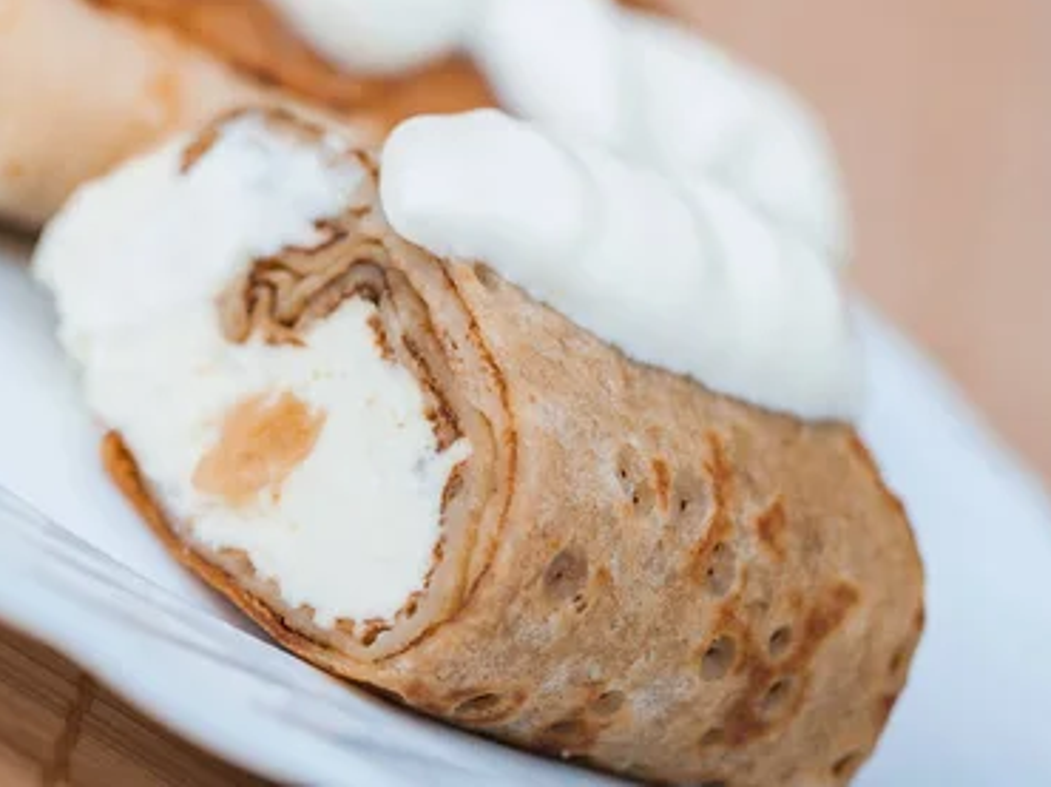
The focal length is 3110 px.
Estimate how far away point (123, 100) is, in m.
0.319
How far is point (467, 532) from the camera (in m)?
0.275
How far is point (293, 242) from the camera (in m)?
0.295
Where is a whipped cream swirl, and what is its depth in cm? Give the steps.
Location: (632, 259)
Edges: (387, 146), (859, 367)
Apparent span = √((859 − 387)² + (367 − 146)²) = 521 px
Actual span ≈ 4.9 cm
Depth = focal length × actual span / apparent span = 3110 × 4.9 / 521 = 29.2 cm
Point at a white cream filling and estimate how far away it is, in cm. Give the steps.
Location: (200, 376)
Edges: (126, 166), (399, 609)
Apparent span = √((399 − 126)² + (609 − 166)²) = 520 px
Actual span ≈ 4.9 cm
Depth = focal length × actual span / apparent span = 3110 × 4.9 / 520 = 29.3 cm
